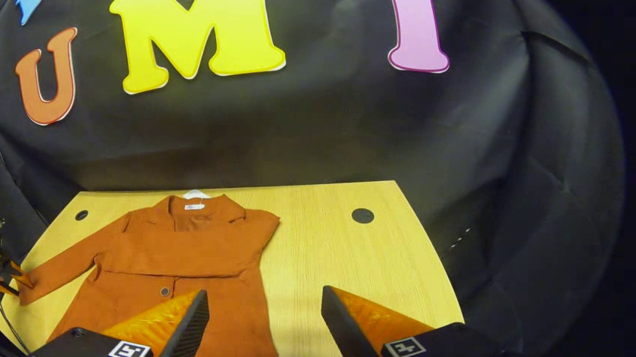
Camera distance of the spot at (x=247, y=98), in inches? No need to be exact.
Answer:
18 in
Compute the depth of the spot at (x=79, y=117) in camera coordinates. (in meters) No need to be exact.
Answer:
0.37 m
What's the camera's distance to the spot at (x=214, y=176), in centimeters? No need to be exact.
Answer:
61 cm
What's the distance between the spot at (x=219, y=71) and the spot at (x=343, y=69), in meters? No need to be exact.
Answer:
0.25 m
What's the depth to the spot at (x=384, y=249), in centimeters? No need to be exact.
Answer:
49 cm
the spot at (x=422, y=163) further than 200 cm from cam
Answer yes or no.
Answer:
no
